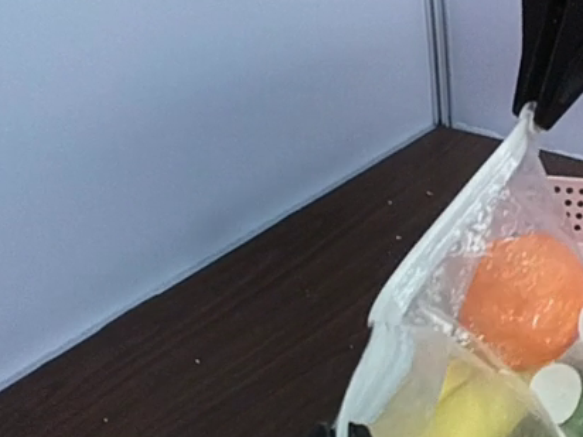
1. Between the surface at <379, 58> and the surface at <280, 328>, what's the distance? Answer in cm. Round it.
48 cm
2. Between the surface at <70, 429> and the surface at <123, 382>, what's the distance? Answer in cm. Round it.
8 cm
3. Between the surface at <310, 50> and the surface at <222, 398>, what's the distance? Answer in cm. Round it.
47 cm
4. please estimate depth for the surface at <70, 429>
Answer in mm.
406 mm
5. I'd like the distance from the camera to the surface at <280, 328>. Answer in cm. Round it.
48 cm
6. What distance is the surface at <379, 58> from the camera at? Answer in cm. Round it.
73 cm
